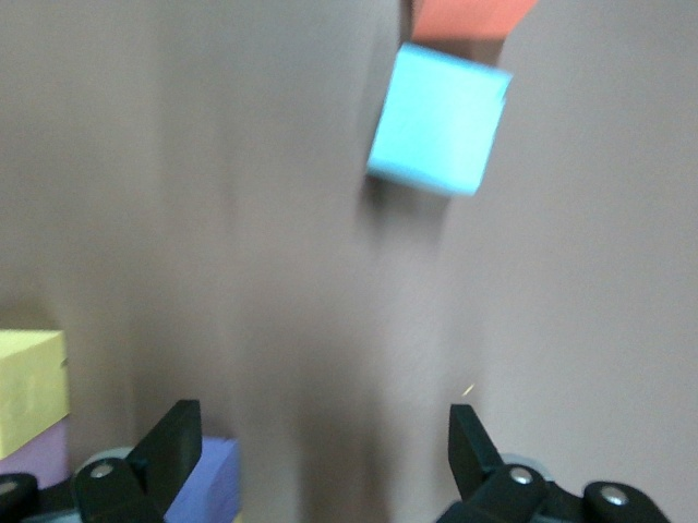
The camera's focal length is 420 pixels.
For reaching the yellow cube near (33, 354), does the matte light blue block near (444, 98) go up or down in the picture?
Down.

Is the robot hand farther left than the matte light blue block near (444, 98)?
Yes.

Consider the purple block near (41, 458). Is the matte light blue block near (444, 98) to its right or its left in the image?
Right.

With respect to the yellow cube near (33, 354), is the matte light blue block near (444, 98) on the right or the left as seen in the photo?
Right.

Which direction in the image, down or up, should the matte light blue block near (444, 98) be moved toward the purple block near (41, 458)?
Down.

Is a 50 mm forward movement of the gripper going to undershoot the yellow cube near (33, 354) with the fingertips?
Yes.

